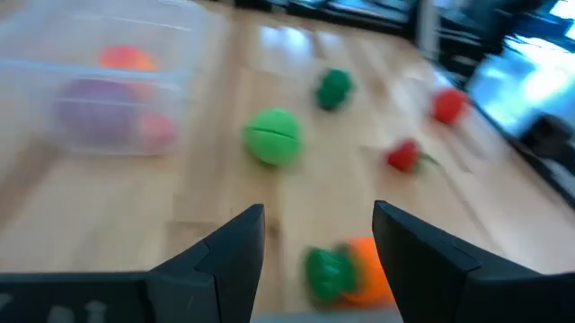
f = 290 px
Does a forward translation of 40 cm carry the gripper's fingertips past the point level with the strawberry near (406, 155)?
a) No
b) Yes
b)
Which lateral direction should the strawberry near (406, 155) be displaced in so that it is horizontally centred in the frame, the camera remaining stationary?
a) left
b) right
a)
To close up the space between the gripper and the dark green toy pepper near (336, 84), which way should the gripper move sideways?
a) left
b) right
b)
On screen, must the strawberry near (406, 155) move down or up to reach the dark green toy pepper near (336, 84)?
a) up
b) down
a)
